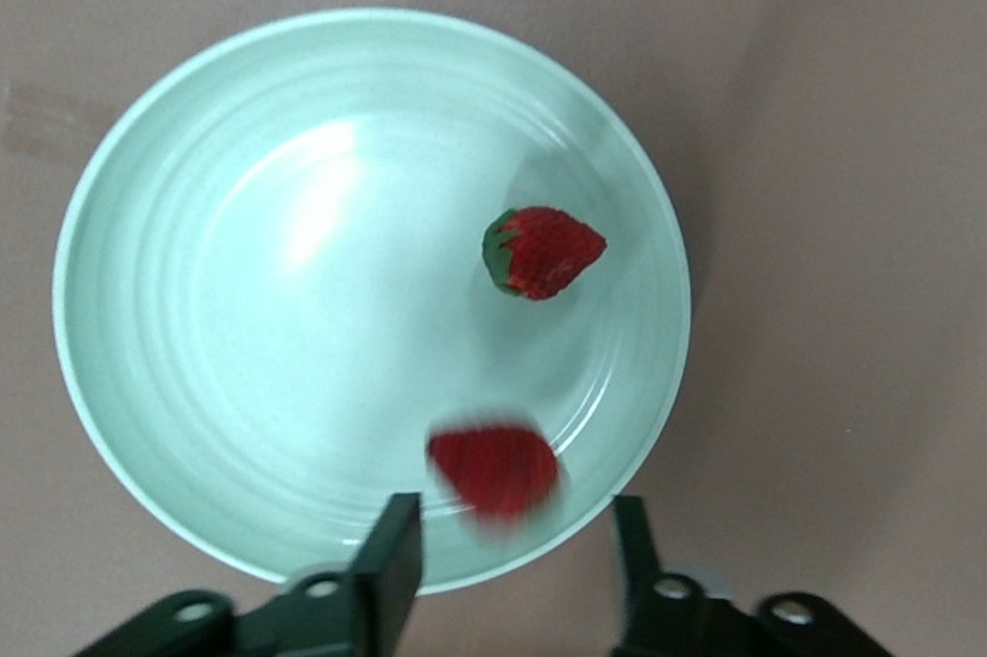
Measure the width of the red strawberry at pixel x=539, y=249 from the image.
Best guess: 1.3in.
